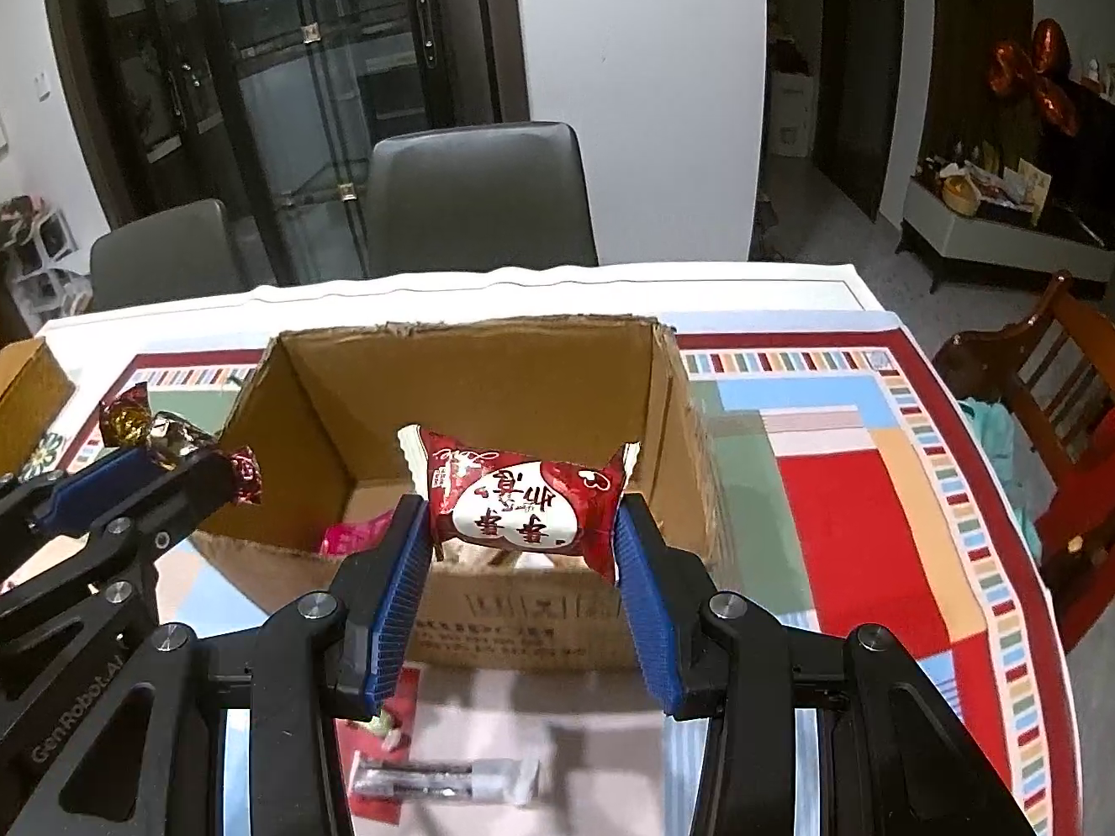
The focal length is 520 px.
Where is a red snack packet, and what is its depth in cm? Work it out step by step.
Pixel: (492, 500)
Opposite edges: (412, 479), (616, 512)
Size in pixels = √((616 − 412)² + (512 − 479)²) = 207 px
Real size ≈ 4.8 cm
Depth = focal length × real size ÷ size in pixels = 520 × 4.8 ÷ 207 = 12.1 cm
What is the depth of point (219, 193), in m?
1.522
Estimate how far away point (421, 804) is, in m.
0.208
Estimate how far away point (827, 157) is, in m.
2.714
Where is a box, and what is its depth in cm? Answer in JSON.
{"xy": [576, 385], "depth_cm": 30.3}
